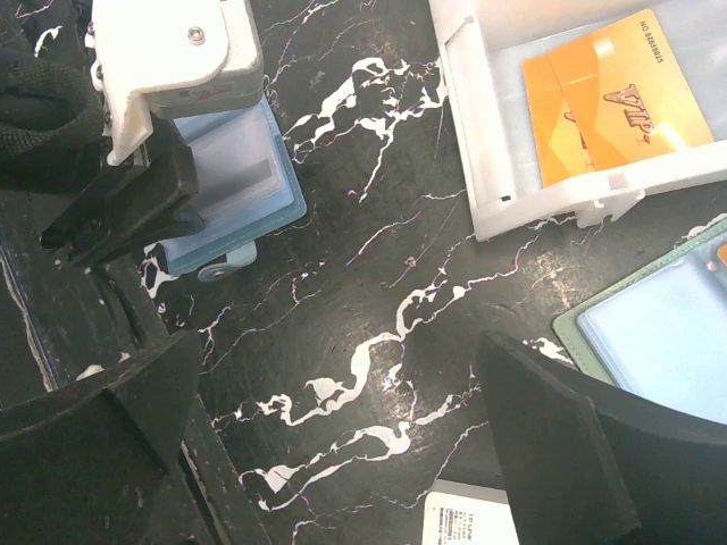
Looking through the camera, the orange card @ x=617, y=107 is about 26.2 centimeters away.
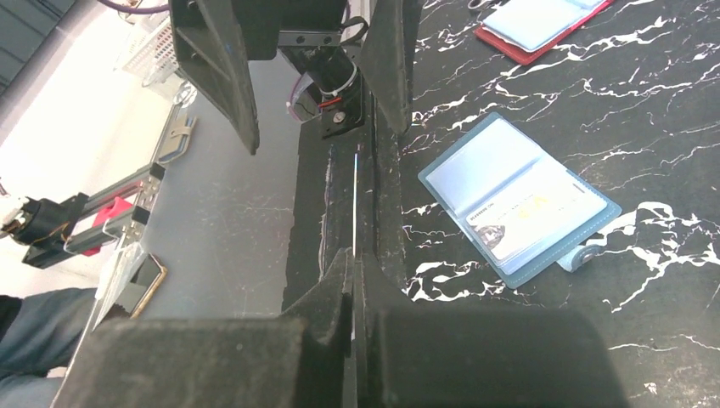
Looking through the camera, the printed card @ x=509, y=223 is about 31.6 centimeters away.
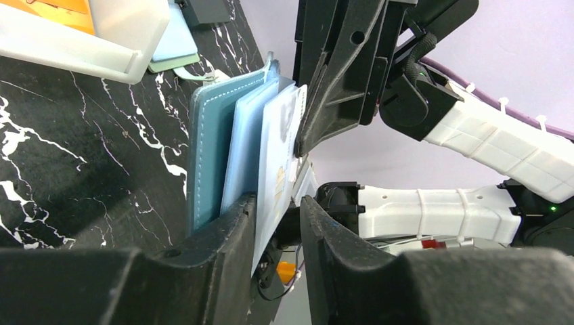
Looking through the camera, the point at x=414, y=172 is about 67.9 centimeters away.
